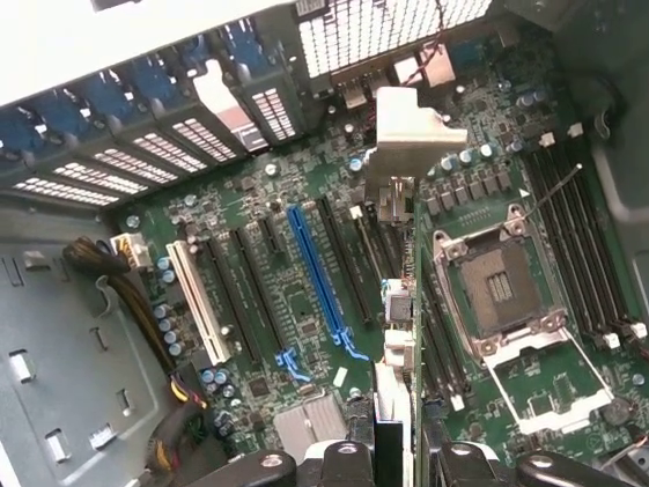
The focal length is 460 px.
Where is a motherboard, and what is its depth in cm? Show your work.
Position in the image: (273, 257)
Opposite edges: (198, 376), (609, 218)
Span in pixels = sqrt((609 - 198)^2 + (376 - 218)^2) = 440 px
Actual span ≈ 30.8 cm
Distance from the camera = focal length * actual span / span in pixels = 460 * 30.8 / 440 = 32.2 cm
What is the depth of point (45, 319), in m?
0.220
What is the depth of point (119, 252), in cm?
27.0
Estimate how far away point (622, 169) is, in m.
0.297
